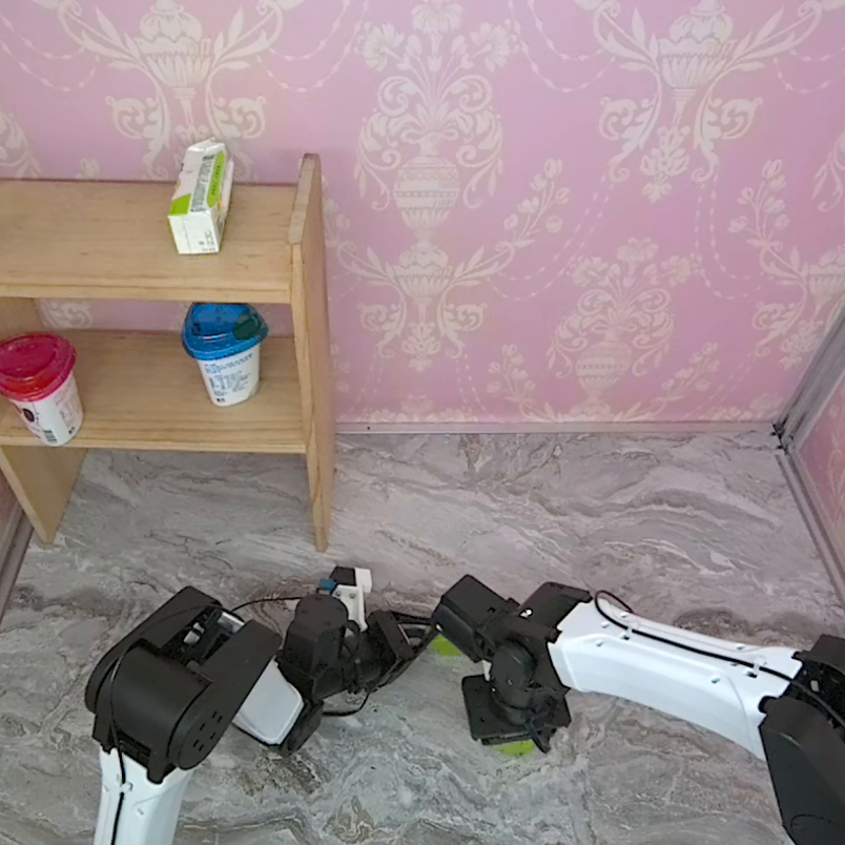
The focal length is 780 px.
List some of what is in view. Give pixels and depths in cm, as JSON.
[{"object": "white green carton box", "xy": [197, 208], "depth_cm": 76.5}, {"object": "pink lid cup", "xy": [36, 370], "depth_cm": 84.2}, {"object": "wooden shelf unit", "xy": [66, 317], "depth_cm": 110.6}, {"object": "blue lid cup", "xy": [224, 337], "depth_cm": 88.9}]
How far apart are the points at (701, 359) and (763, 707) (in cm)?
79.9
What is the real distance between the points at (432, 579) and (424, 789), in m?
0.281
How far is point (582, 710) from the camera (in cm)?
93.4
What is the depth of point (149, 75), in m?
0.855
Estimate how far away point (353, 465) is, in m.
1.187
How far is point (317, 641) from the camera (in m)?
0.795
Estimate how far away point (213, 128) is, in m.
0.901
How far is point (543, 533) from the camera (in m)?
1.105
